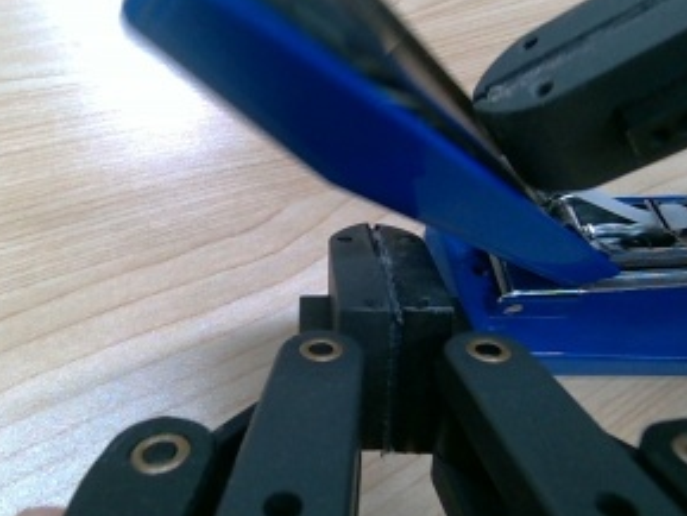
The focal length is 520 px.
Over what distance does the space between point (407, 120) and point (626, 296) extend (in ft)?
0.297

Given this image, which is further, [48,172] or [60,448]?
[48,172]

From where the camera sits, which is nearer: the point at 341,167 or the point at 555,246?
the point at 341,167

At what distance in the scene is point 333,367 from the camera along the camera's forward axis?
5.2cm

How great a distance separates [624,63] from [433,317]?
45mm

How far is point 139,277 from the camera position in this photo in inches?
5.10

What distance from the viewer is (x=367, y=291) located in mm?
65

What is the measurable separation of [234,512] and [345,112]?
0.173 feet

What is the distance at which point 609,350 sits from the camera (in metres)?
0.129

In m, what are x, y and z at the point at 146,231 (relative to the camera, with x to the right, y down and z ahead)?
(-0.054, -0.007, 0.138)

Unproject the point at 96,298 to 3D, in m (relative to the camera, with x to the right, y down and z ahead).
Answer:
(-0.061, 0.010, 0.124)

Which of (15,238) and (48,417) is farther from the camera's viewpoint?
(15,238)

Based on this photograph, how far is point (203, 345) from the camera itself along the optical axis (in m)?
0.122

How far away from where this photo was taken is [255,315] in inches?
5.08

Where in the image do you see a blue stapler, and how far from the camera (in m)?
(578,272), 0.119 m

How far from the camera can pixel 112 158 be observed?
150 millimetres

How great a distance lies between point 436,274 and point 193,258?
0.273 feet

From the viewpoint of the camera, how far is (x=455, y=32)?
0.726ft
